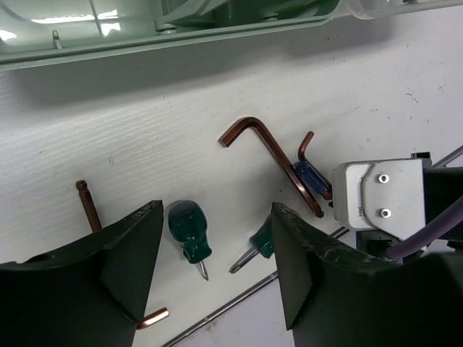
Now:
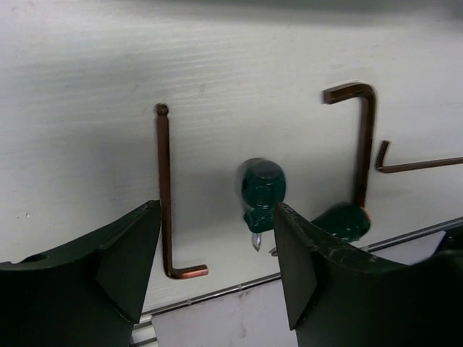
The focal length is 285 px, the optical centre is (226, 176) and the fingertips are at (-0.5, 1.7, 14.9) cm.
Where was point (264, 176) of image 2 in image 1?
[182, 213]
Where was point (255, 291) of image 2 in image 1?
[221, 320]
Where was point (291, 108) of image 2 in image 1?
[191, 155]
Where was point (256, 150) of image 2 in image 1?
[174, 195]
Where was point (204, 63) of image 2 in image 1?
[106, 141]
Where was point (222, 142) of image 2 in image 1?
[142, 196]
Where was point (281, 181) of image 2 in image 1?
[196, 213]
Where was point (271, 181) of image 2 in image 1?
[189, 215]
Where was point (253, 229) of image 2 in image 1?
[192, 261]
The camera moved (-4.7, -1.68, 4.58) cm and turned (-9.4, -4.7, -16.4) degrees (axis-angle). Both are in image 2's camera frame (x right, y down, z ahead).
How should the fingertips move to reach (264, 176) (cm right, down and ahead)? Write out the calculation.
Same point in image 1: (182, 213)
Lens distortion: small
With the camera's turn undone = (182, 213) rotated by (9.4, 4.7, 16.4) degrees = (204, 156)
Disparity in x = 204 - 264 = -60 px
Pixels from centre = 204 - 226 = -22 px
Depth = (focal length · move right - pixels from centre · move ahead) / disparity = (285 · (-4.7) - (-22) · 4.58) / (-60) = (-1339.5 - (-100.76)) / (-60) = -1238.74 / (-60) = 20.6 cm
Right of the camera = (x - centre x) · depth / focal length = (264 - 226) · 20.6 / 285 = 2.7 cm
Down from the camera = (y - centre y) · depth / focal length = (176 - 176) · 20.6 / 285 = 0.0 cm
From the fingertips = (right, down, depth) - fingertips = (2.7, 0.0, 20.6) - (-0.5, 1.7, 14.9) = (3.2, -1.7, 5.7) cm
Between the fingers? no
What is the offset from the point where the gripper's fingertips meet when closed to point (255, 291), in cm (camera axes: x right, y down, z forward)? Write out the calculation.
Same point in image 1: (221, 320)
Lens distortion: small
With the camera's turn undone = (221, 320) rotated by (9.4, 4.7, 16.4) degrees = (212, 262)
Disparity in x = 212 - 255 = -43 px
Pixels from centre = 212 - 226 = -14 px
Depth = (focal length · move right - pixels from centre · move ahead) / disparity = (285 · (-4.7) - (-14) · 4.58) / (-43) = (-1339.5 - (-64.12)) / (-43) = -1275.38 / (-43) = 29.7 cm
Right of the camera ≈ 3.1 cm
Down from the camera ≈ 12.2 cm
From the fingertips = (right, down, depth) - fingertips = (3.1, 12.2, 29.7) - (-0.5, 1.7, 14.9) = (3.6, 10.5, 14.8) cm
Between the fingers? no
